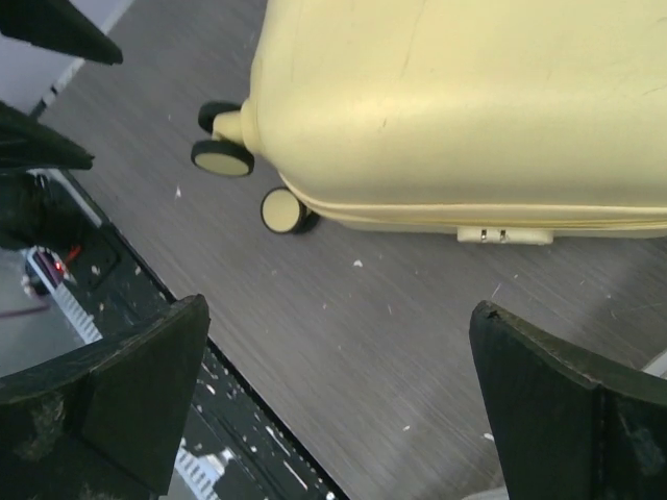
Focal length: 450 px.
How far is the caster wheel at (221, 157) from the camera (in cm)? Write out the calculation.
Actual size: about 5.2 cm
Endpoints: (191, 152), (253, 164)
Size in the image = sqrt((253 - 191)^2 + (164 - 152)^2) = 63 px
Depth = focal length * actual size / size in the image = 450 * 5.2 / 63 = 37.1 cm
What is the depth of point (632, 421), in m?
0.066
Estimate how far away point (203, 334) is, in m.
0.147
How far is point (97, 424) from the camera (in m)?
0.083
